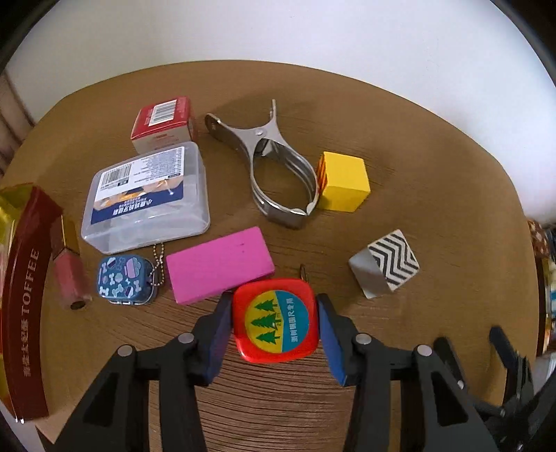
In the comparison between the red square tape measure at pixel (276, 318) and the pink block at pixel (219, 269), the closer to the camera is the red square tape measure.
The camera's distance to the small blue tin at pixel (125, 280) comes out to 13.9 centimeters.
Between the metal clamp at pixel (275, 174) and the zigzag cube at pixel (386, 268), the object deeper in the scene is the metal clamp.
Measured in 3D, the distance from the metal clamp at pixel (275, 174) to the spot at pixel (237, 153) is 4.9 centimeters.
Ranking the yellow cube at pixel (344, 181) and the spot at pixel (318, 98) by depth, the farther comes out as the spot at pixel (318, 98).
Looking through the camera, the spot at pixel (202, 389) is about 13.4 centimeters away.
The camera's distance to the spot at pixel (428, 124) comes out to 27.7 centimeters.
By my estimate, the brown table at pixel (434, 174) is 23.1 centimeters from the camera.
